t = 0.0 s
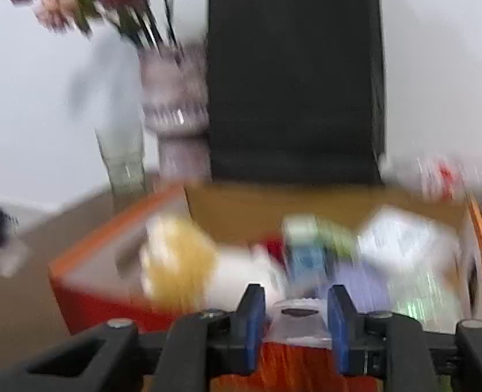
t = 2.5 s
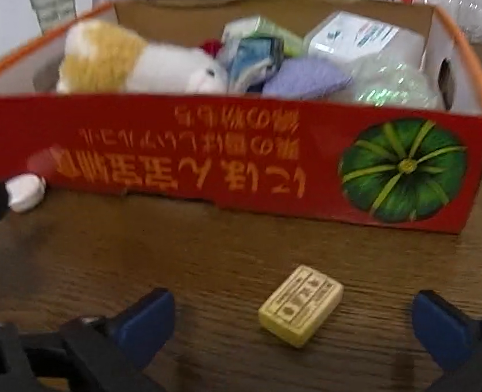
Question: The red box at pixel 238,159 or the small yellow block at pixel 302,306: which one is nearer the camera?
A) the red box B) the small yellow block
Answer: B) the small yellow block

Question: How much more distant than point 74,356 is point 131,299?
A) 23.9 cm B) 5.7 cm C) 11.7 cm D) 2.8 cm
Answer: C) 11.7 cm

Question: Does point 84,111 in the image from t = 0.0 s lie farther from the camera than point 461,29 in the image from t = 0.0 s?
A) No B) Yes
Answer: B) Yes

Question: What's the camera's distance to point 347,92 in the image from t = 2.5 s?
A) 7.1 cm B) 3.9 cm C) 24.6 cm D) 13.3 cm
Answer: C) 24.6 cm

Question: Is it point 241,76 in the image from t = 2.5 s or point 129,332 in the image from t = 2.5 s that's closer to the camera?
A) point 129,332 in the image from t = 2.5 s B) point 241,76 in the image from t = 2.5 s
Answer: A) point 129,332 in the image from t = 2.5 s

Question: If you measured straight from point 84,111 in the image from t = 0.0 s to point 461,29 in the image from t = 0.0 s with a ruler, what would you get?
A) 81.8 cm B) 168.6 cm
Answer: A) 81.8 cm

